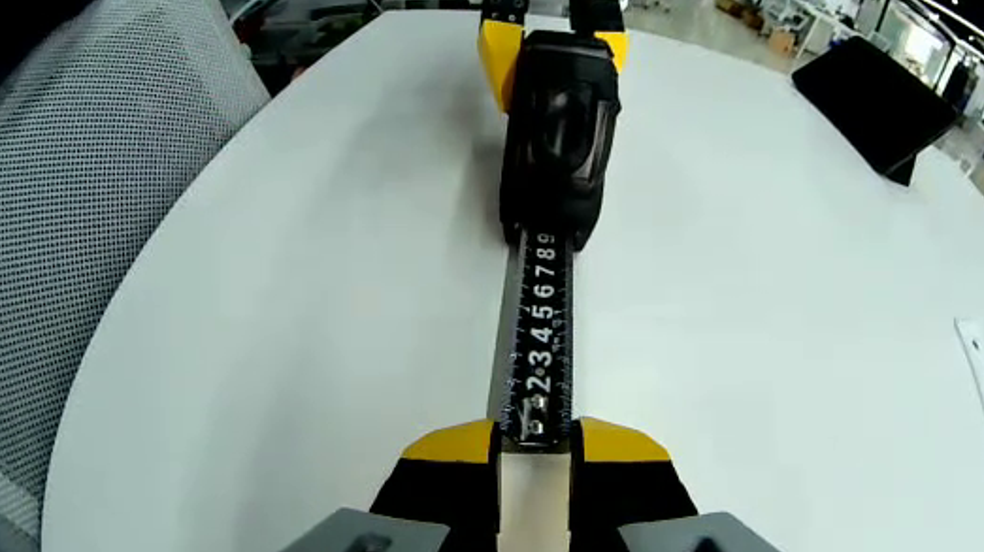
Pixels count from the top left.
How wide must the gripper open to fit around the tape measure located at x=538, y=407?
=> Approximately 2.1 cm.
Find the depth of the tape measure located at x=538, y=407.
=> It's 11.9 cm away.
